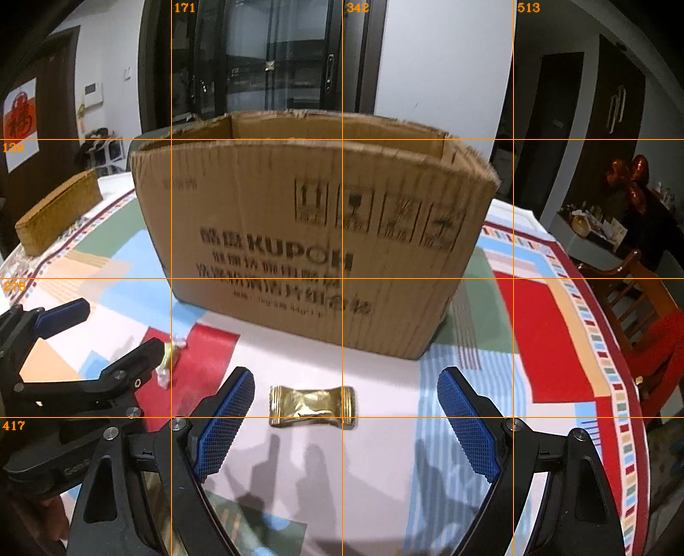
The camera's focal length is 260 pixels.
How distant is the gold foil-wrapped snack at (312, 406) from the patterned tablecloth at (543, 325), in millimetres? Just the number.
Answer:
264
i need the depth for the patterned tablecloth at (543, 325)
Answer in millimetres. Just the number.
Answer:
240
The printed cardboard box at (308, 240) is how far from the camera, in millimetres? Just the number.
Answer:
138
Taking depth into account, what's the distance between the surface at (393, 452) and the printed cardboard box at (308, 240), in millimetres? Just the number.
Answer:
142
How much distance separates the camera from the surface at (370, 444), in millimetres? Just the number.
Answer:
152
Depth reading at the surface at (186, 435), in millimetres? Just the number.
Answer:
64
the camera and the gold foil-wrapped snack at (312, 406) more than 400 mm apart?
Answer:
no
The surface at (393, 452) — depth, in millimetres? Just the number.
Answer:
148
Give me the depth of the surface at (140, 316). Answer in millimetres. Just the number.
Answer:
203
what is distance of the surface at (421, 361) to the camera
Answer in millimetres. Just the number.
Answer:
201
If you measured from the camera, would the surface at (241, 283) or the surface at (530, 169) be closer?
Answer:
surface at (241, 283)
